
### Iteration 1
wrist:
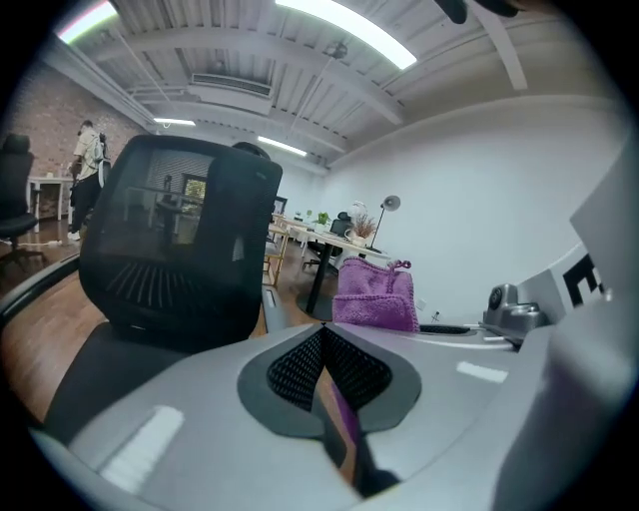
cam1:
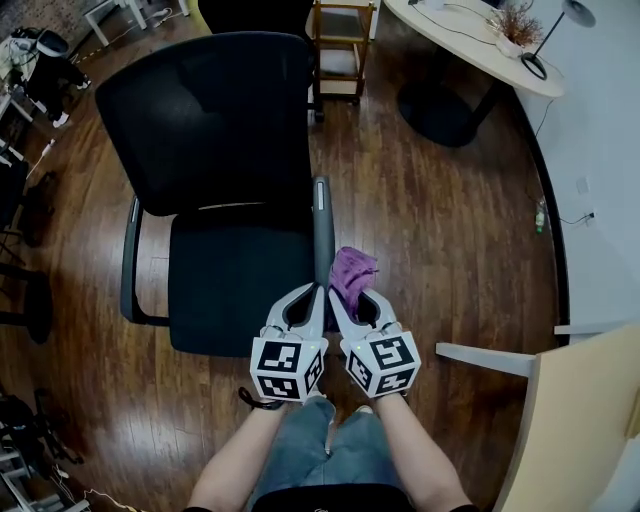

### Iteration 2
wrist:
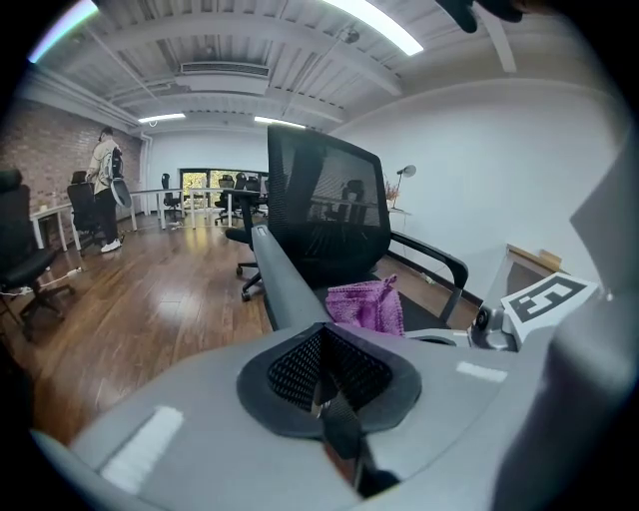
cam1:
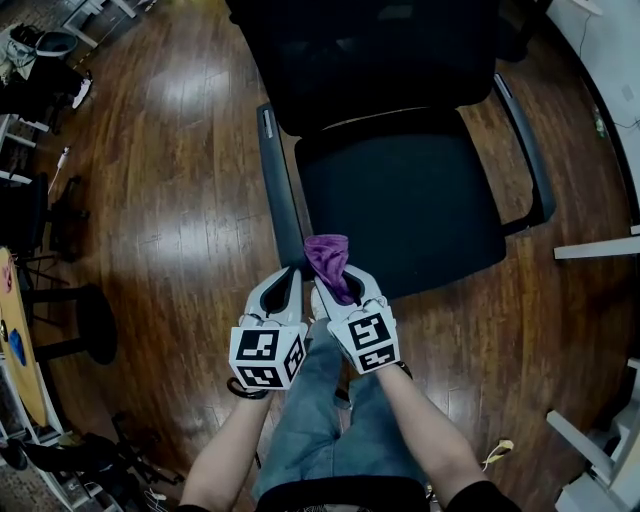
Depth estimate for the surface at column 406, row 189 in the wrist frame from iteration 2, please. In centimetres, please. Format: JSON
{"estimate_cm": 198}
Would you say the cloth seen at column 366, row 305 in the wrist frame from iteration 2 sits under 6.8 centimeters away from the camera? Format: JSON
{"estimate": false}
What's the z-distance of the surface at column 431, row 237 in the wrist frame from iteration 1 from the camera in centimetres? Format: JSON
{"estimate_cm": 137}
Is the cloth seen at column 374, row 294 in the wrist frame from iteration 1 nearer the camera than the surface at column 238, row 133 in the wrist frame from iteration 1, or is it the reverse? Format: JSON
{"estimate": "cloth seen at column 374, row 294 in the wrist frame from iteration 1"}
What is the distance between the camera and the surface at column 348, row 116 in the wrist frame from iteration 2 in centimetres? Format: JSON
{"estimate_cm": 276}
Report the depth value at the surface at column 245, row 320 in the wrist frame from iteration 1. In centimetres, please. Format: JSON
{"estimate_cm": 31}
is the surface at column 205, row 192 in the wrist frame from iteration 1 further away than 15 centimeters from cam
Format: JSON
{"estimate": true}
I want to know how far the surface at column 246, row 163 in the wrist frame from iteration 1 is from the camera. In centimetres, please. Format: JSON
{"estimate_cm": 34}
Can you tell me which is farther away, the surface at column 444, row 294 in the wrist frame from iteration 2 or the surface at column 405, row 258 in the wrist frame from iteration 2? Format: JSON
{"estimate": "surface at column 405, row 258 in the wrist frame from iteration 2"}
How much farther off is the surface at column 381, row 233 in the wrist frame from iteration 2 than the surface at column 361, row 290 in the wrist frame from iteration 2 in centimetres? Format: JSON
{"estimate_cm": 43}
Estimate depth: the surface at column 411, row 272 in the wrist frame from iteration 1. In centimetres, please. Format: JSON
{"estimate_cm": 152}
